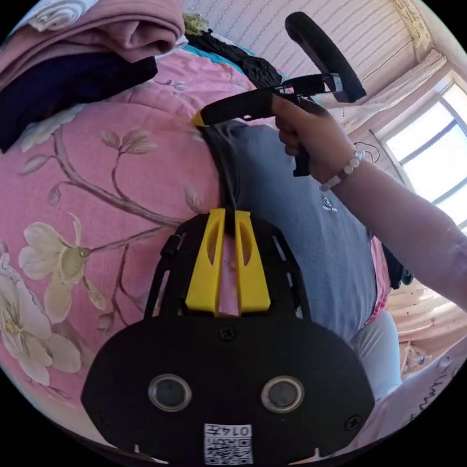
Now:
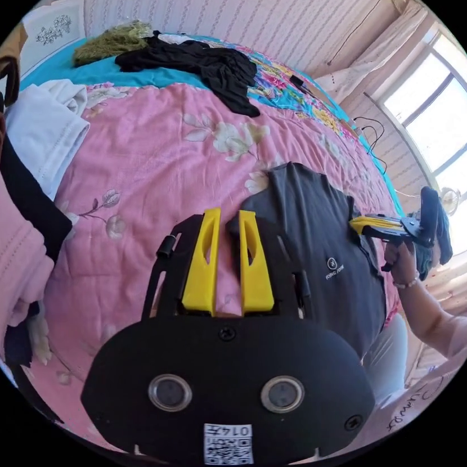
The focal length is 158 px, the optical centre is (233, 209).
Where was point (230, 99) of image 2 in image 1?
[261, 87]
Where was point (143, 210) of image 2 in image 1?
[201, 97]
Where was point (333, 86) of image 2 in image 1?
[342, 119]
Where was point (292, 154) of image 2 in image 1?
hidden
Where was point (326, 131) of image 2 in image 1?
hidden
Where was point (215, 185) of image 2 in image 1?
hidden
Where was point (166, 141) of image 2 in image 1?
[220, 81]
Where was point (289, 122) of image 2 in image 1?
hidden
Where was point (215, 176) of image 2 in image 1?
hidden
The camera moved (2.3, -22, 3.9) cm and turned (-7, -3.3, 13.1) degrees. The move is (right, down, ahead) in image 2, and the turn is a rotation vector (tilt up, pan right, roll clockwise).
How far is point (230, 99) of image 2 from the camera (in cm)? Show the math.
Same point in image 1: (261, 87)
Lens distortion: too large to triangulate
Depth by eye ~ 37.0 cm
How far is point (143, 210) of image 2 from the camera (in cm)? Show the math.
Same point in image 1: (201, 97)
Lens distortion: too large to triangulate
Depth by eye ~ 18.8 cm
